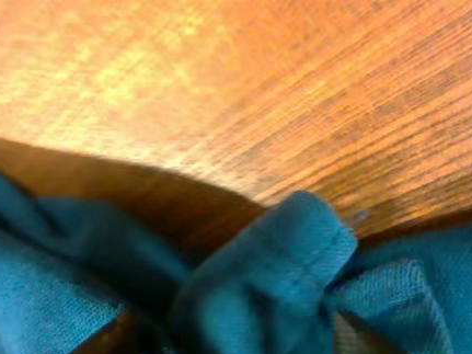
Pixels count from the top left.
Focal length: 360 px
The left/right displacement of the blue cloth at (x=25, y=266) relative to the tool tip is 80 mm left.
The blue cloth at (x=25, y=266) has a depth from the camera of 129 mm.
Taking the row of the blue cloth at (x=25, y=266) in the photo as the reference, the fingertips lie below it.
